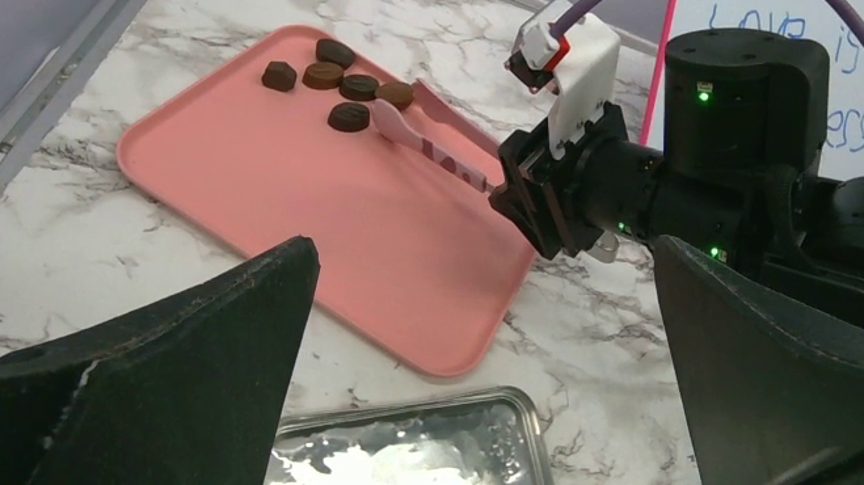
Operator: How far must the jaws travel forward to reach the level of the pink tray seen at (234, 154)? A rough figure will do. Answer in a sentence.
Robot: The pink tray seen at (234, 154) is 218 mm ahead.
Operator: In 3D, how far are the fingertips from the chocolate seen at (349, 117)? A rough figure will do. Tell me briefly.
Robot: 370 mm.
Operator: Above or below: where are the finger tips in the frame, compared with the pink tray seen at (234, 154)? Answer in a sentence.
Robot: The finger tips appear below the pink tray seen at (234, 154) in the frame.
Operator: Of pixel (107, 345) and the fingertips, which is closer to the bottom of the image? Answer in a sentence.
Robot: Pixel (107, 345) is nearer the bottom of the image than the fingertips.
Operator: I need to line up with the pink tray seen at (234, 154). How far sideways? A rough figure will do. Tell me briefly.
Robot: 207 mm to the left, roughly.
